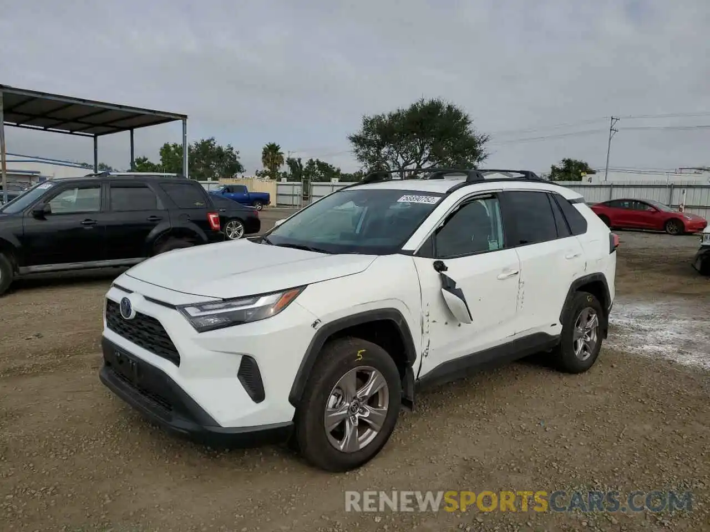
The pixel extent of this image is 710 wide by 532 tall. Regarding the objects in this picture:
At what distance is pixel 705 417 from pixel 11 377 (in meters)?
5.52

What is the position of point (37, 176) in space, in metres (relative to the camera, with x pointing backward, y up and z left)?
(-41.53, 6.87, 24.30)

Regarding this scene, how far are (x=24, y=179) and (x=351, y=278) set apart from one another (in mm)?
45568

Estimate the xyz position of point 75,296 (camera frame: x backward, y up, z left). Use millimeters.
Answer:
(-7730, -431, 3993)

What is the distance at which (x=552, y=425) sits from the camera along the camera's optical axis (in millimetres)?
3896

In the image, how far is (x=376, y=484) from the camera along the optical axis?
308 centimetres

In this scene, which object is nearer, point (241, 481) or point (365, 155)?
point (241, 481)

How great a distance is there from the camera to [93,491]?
295 cm

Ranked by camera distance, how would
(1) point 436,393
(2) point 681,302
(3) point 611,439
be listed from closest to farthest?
1. (3) point 611,439
2. (1) point 436,393
3. (2) point 681,302

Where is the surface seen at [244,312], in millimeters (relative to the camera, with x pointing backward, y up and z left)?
(-2766, -239, 565)

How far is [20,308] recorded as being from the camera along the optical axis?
6.91 meters

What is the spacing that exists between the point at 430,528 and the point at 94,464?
200 centimetres

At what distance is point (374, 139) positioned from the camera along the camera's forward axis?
1806 inches

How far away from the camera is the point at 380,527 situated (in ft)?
8.93

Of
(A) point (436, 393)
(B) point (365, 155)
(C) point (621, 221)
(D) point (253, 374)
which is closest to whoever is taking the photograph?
(D) point (253, 374)

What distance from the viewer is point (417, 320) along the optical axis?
11.1 ft

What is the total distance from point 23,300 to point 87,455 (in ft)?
16.7

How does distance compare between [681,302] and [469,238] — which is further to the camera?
[681,302]

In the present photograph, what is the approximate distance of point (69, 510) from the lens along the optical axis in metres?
2.78

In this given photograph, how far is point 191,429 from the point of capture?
274cm

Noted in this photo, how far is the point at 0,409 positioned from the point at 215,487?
199 centimetres

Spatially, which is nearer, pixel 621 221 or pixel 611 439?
pixel 611 439

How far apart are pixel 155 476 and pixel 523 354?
2800 mm
